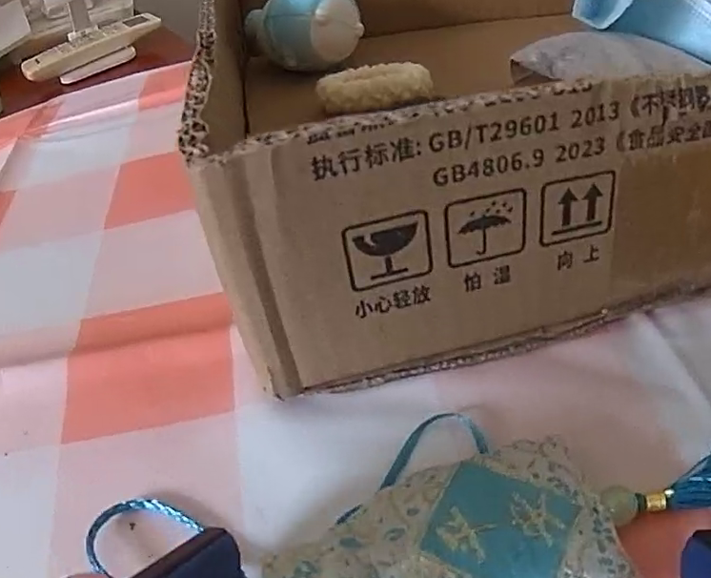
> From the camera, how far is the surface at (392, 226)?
roughly 163 mm
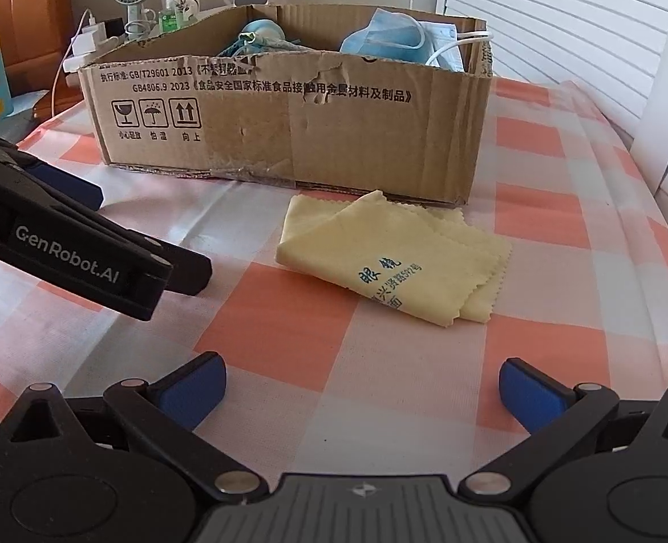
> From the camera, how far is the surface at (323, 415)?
roughly 144 mm
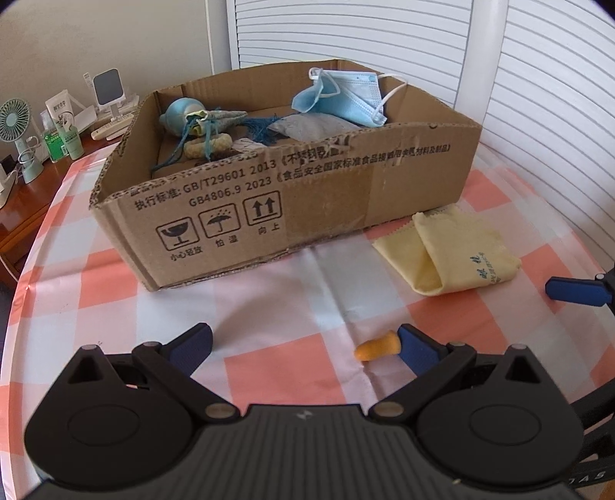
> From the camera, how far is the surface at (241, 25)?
roughly 634 mm
